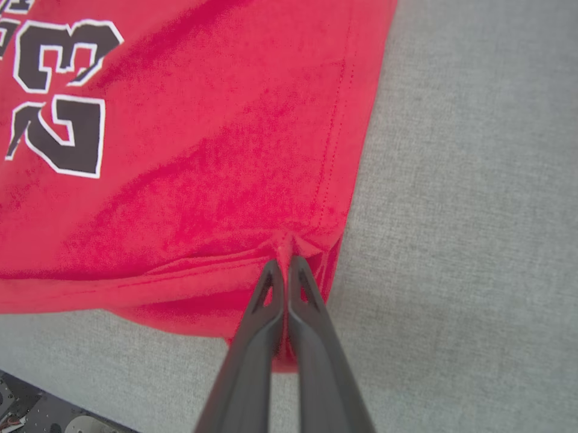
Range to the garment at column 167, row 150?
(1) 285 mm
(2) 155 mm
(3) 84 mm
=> (2)
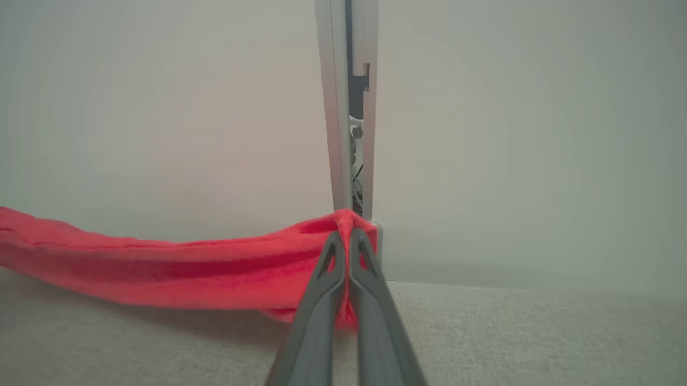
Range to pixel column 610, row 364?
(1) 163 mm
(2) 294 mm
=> (1)
